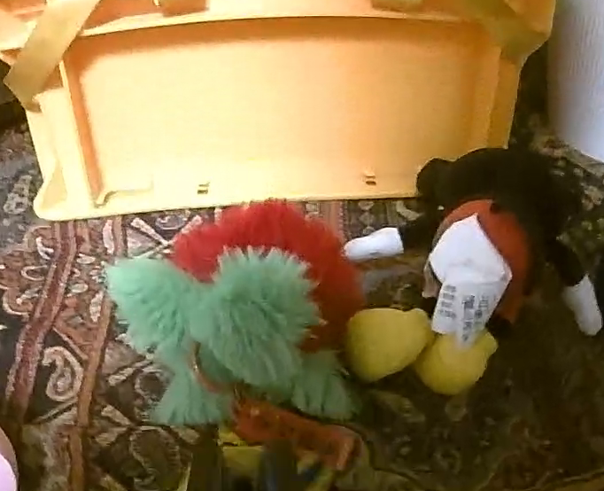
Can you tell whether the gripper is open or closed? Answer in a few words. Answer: No, it's not clear
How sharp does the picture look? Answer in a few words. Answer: Somewhat soft and blurry
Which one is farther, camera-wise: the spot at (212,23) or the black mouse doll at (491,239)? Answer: the spot at (212,23)
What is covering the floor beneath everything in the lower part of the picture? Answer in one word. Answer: Rug
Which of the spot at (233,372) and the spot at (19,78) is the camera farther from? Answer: the spot at (19,78)
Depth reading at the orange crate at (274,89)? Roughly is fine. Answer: 0.28 metres
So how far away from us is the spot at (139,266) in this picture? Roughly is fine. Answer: 0.19 metres
